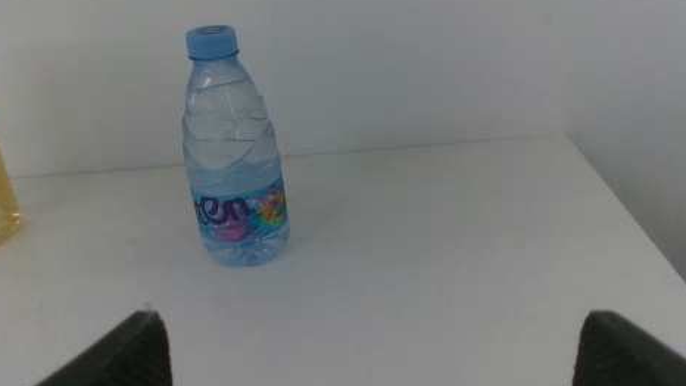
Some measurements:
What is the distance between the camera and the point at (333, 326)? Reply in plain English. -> As far as I can tell, the point at (333, 326) is 0.417 m from the camera.
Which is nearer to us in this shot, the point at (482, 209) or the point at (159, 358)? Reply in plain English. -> Looking at the point at (482, 209) and the point at (159, 358), the camera sits closer to the point at (159, 358).
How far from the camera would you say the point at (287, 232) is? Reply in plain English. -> Looking through the camera, the point at (287, 232) is about 0.498 m away.
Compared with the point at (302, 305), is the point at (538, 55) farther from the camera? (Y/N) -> Y
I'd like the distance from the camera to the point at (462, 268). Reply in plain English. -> In this image, the depth of the point at (462, 268) is roughly 0.467 m.
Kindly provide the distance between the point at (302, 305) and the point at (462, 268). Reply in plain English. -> The 3D distance between the point at (302, 305) and the point at (462, 268) comes to 0.116 m.
